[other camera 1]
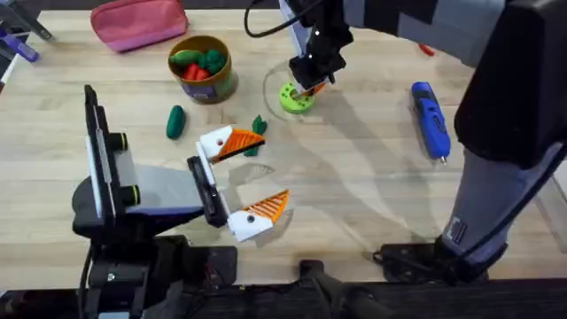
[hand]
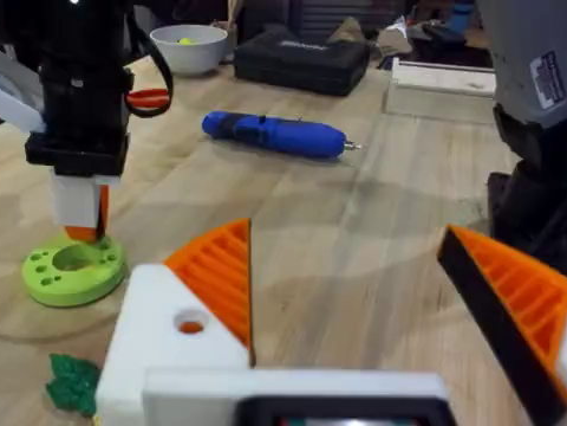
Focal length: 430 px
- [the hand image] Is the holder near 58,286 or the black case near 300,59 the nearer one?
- the holder
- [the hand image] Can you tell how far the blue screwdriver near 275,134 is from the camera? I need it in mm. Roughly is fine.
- 588 mm
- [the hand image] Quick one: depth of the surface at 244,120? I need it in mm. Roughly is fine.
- 607 mm
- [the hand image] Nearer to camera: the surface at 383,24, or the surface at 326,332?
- the surface at 326,332
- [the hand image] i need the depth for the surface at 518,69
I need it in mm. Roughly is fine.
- 372 mm
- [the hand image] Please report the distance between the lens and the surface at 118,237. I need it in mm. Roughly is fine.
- 438 mm
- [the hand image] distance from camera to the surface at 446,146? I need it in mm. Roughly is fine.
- 658 mm
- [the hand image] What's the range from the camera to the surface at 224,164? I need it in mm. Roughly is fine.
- 575 mm
